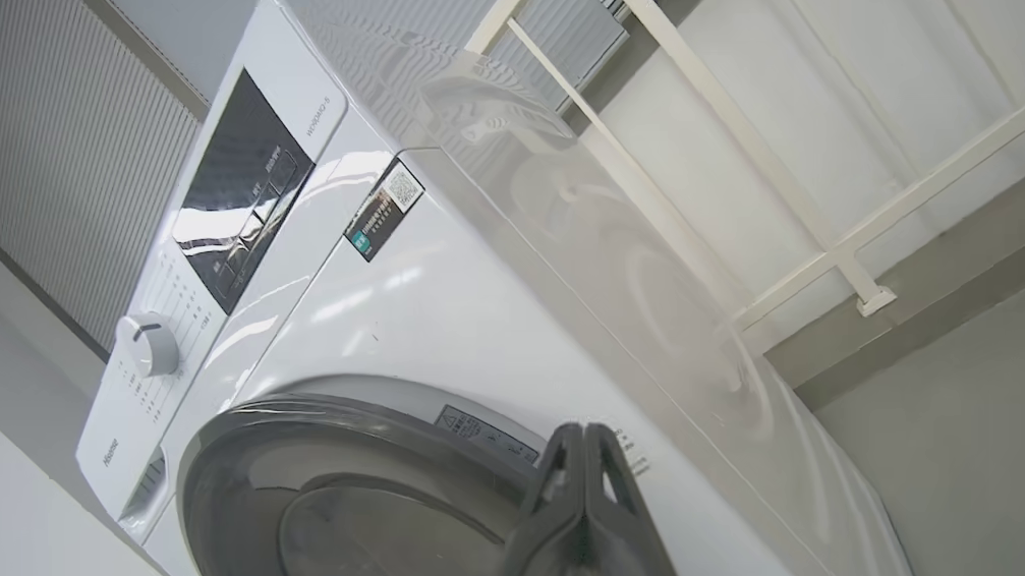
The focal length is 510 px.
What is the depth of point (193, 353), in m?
0.416
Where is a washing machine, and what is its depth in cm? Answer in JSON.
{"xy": [489, 327], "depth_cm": 32.4}
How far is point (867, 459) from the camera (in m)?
0.814
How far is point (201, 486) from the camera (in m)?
0.414
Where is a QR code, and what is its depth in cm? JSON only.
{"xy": [402, 188], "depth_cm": 30.7}
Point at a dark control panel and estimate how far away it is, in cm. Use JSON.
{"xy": [239, 195], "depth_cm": 35.3}
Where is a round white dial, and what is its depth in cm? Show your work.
Pixel: (148, 343)
Edge pixels: (141, 314), (152, 376)
Size in the image = √((152 - 141)² + (376 - 314)²) = 63 px
True size ≈ 5.3 cm
Depth = focal length · true size / size in the image = 510 · 5.3 / 63 = 42.9 cm
